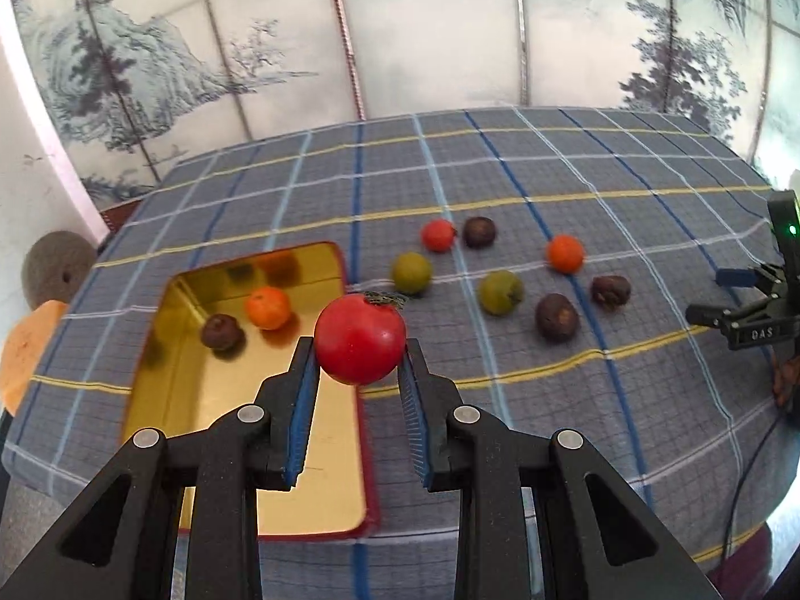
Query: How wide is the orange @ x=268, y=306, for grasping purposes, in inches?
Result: roughly 1.6 inches
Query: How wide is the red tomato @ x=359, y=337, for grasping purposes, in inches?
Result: roughly 1.2 inches
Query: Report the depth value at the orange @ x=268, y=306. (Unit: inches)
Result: roughly 11.5 inches
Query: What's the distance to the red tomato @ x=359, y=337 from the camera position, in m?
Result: roughly 0.106 metres
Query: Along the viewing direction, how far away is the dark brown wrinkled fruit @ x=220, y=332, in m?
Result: roughly 0.290 metres
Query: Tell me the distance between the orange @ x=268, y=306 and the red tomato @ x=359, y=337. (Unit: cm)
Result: roughly 20.1 centimetres
